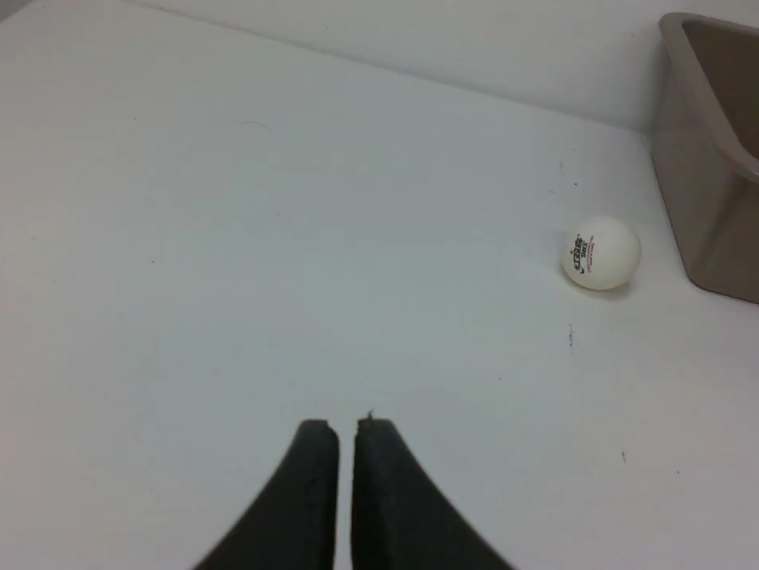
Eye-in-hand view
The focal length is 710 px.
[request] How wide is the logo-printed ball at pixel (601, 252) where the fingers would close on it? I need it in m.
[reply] 0.037 metres
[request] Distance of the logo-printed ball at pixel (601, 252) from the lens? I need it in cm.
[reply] 37.0 centimetres
